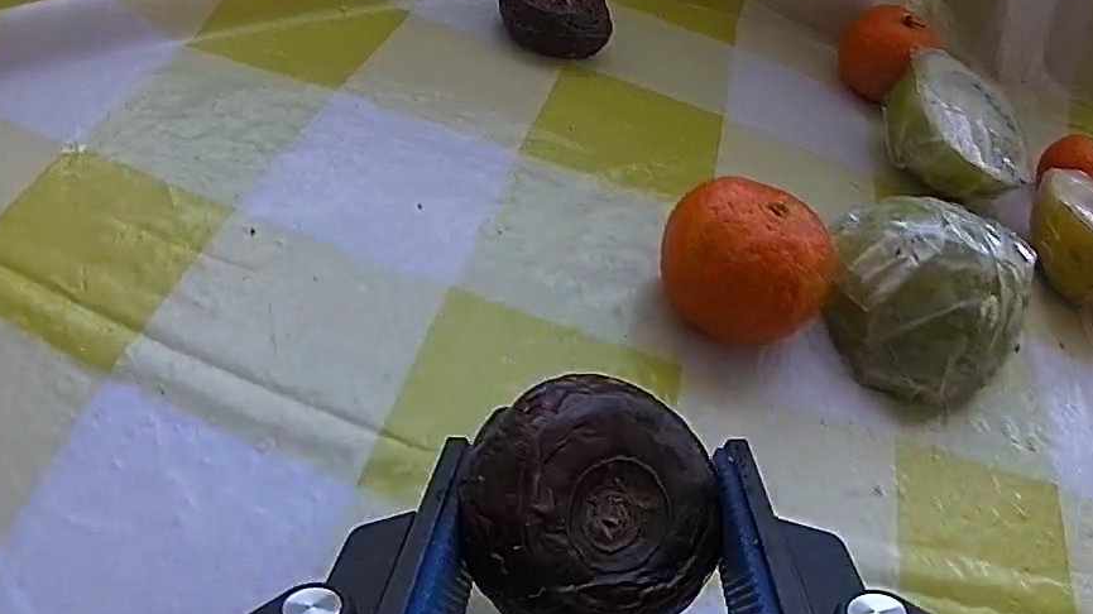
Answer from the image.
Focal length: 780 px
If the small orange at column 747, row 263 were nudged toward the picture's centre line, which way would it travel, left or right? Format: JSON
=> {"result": "left"}
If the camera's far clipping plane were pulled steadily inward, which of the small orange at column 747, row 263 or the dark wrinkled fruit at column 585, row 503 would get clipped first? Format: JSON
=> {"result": "the small orange"}
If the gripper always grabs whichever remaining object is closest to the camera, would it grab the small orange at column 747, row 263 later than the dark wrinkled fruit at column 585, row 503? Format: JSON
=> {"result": "yes"}
